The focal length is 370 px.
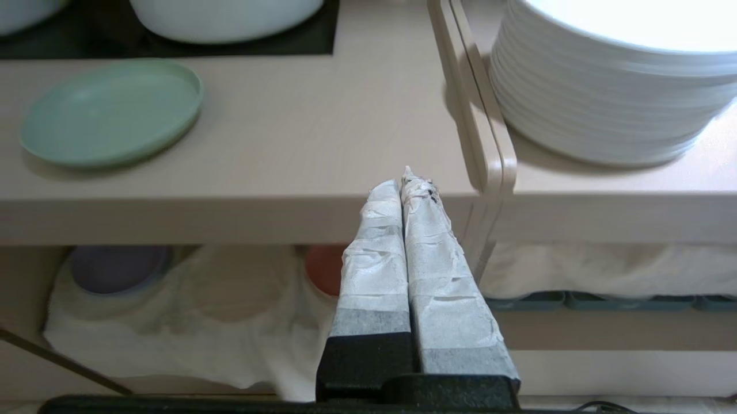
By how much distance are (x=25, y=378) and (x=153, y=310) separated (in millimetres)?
401

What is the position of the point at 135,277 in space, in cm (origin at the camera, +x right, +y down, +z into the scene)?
(-49.6, 14.2, 78.1)

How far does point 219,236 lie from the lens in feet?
1.382

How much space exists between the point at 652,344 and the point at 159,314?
99.0 cm

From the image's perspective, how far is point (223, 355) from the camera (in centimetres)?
73.9

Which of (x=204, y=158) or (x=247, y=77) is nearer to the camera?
(x=204, y=158)

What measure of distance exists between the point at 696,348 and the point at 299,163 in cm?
87.0

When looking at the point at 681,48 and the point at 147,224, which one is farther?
the point at 147,224

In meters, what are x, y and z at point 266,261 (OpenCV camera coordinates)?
(-0.222, 0.110, 0.795)

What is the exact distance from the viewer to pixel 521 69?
0.365m

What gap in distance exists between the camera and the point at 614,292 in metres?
0.720

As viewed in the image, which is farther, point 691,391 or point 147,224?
point 691,391

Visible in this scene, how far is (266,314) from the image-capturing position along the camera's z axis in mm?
725

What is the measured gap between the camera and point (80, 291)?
76.3 cm

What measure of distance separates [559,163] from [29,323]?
37.80 inches

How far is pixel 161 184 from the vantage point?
37.2cm

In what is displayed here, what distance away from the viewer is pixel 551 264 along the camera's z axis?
0.634 m
